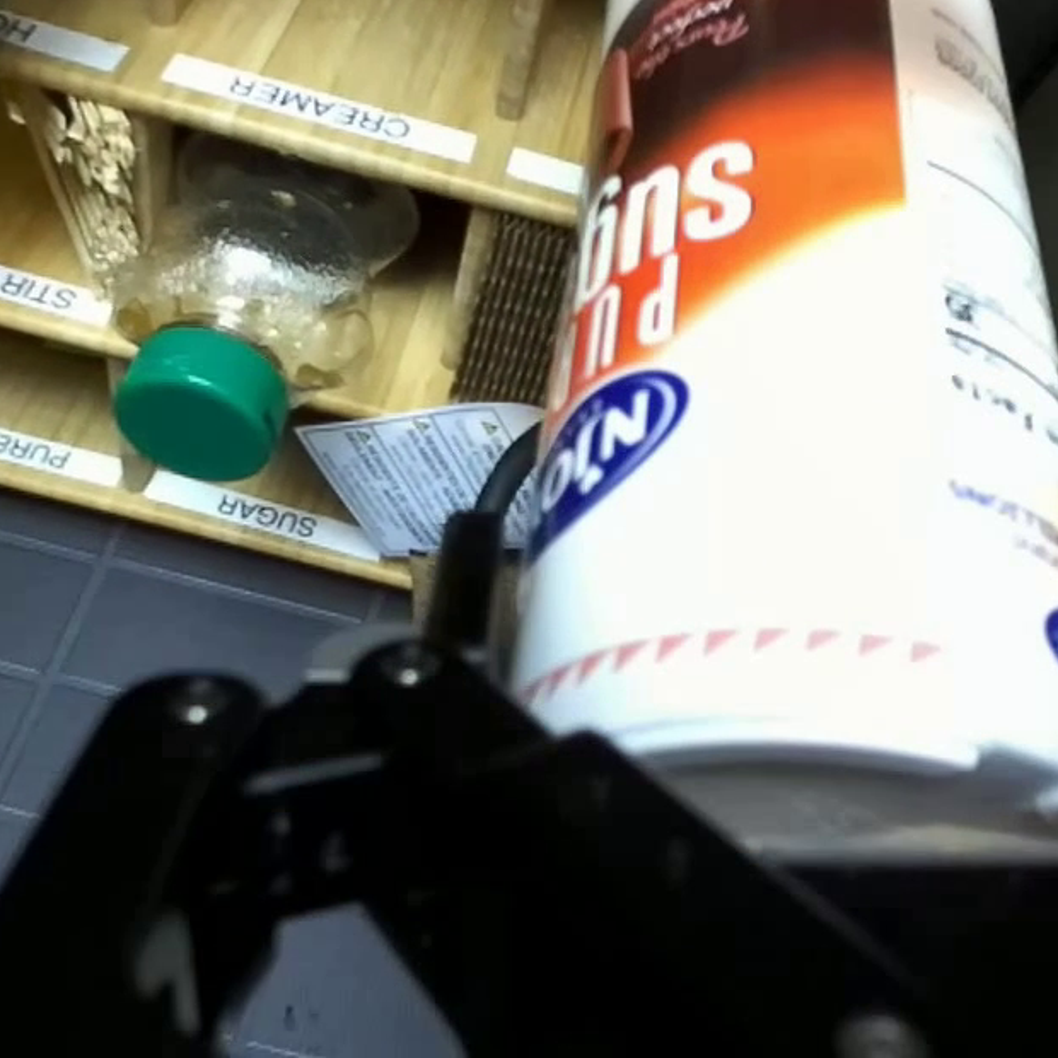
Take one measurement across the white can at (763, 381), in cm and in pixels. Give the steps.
Physical size ≈ 7.2 cm
Endpoints: (549, 420), (1051, 331)
Apparent size = √((1051 − 549)² + (420 − 331)²) = 510 px
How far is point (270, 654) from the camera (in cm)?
44.1
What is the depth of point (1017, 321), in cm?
17.2
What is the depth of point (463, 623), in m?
0.13
